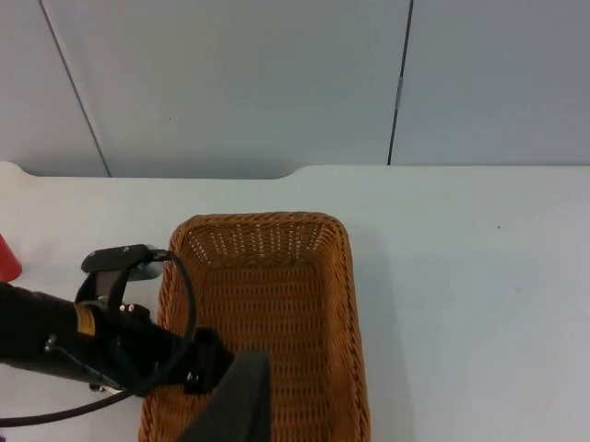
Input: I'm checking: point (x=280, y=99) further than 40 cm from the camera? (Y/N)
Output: Y.
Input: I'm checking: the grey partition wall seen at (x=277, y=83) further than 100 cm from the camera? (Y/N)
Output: N.
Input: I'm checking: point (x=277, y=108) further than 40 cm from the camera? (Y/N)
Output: Y.
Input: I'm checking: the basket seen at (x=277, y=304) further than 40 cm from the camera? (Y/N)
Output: Y.
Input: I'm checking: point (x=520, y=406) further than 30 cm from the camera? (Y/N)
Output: Y.
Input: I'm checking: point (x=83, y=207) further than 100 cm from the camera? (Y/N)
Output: N.
